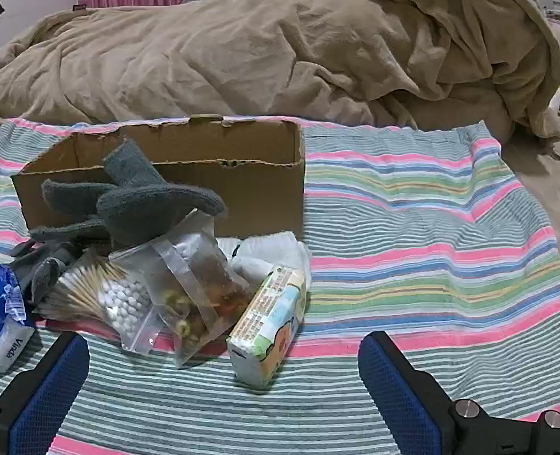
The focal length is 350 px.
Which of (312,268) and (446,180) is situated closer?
(312,268)

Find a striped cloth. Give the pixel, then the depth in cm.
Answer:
(429, 226), 31.6 cm

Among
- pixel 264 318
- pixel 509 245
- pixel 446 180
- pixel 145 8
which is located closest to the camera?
pixel 264 318

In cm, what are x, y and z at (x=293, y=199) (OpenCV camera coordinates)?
(1.0, -2.0, 25.6)

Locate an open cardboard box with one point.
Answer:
(228,157)

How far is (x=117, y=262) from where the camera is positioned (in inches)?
7.92

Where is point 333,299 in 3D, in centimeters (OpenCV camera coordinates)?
(4.0, 5.2, 25.3)

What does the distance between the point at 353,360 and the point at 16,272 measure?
277 millimetres

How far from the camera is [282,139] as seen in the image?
349mm

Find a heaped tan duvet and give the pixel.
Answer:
(285, 36)

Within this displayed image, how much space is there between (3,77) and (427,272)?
0.860 meters

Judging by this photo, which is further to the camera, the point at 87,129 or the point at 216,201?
the point at 87,129

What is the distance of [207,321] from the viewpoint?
0.202 meters

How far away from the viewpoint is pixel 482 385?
0.199 metres

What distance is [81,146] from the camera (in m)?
0.350

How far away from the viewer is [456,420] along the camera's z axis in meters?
0.066

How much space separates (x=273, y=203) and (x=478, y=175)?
0.963 ft

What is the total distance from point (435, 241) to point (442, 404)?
9.58 inches

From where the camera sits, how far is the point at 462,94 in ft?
1.662

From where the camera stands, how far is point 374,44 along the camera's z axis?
17.53 inches
